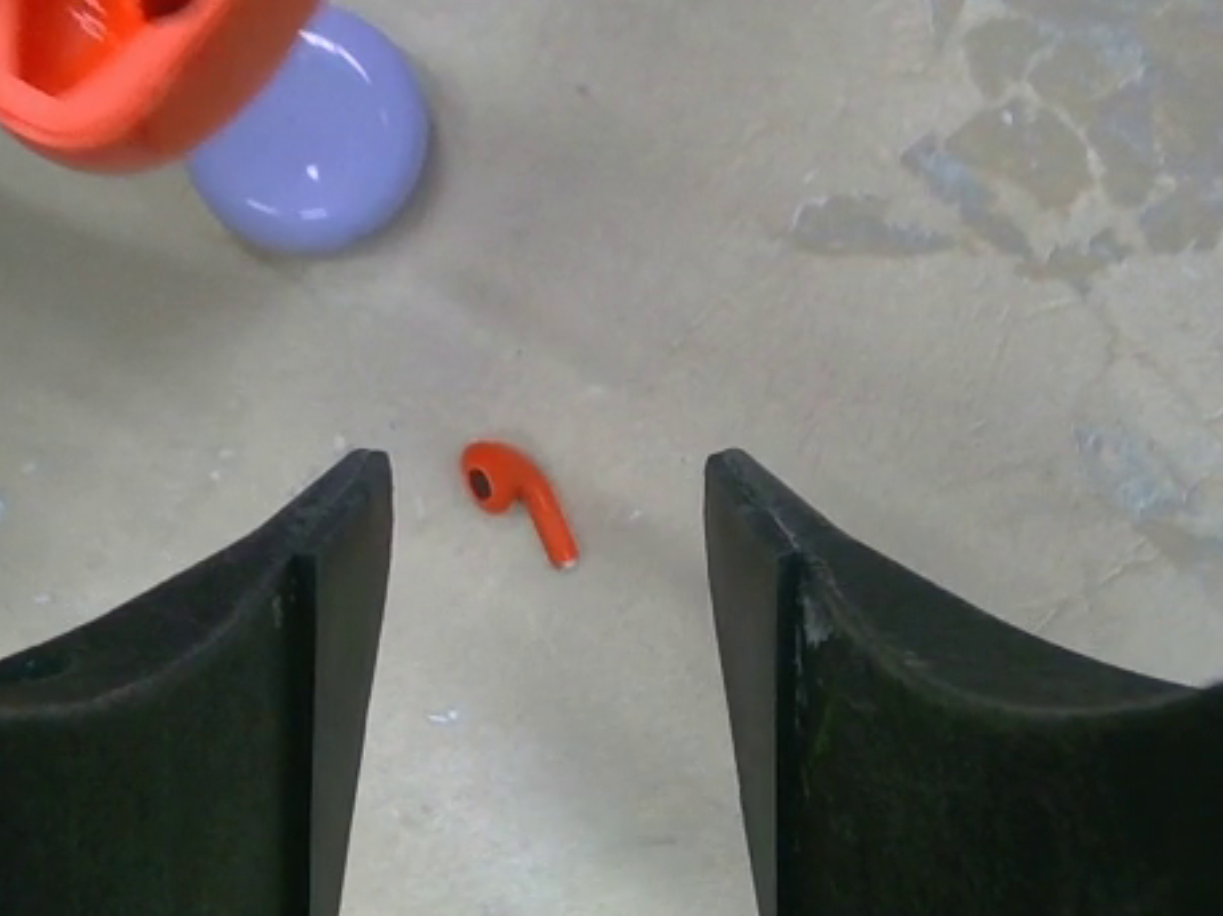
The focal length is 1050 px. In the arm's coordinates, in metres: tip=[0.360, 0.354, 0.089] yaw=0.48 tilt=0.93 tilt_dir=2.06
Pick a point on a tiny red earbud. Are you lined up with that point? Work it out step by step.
Tiny red earbud: pixel (498, 474)
Spot straight below the gripper: (557, 450)
Error right in the picture ≈ -0.013 m
Error up in the picture ≈ -0.005 m
Picture right, in the arm's axes = (cos(yaw), sin(yaw)) = (cos(0.48), sin(0.48)) = (0.887, 0.462)
Picture up, in the arm's axes = (-sin(yaw), cos(yaw)) = (-0.462, 0.887)
Move = error right × picture right + error up × picture up = -0.013 × (0.887, 0.462) + (-0.005) × (-0.462, 0.887) = (-0.009, -0.010) m
New position = tip + move = (0.360, 0.354) + (-0.009, -0.010) = (0.351, 0.344) m
Distance to move = √((-0.009)² + (-0.010)²) = 0.013 m
Lined up (within 0.02 m)? 0.013 < 0.02, so yes
